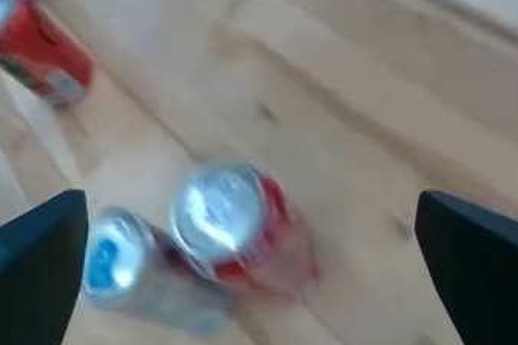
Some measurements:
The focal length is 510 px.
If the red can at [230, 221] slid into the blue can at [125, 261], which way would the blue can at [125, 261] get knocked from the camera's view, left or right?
left
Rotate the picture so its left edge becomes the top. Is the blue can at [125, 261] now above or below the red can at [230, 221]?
above
